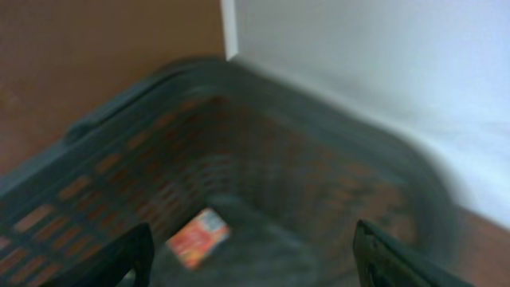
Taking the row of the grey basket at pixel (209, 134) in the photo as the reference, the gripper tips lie below it.
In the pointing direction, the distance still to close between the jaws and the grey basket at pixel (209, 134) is 237 millimeters.
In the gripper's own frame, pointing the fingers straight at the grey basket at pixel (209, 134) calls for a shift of 59 millimeters to the left and 65 millimeters down.
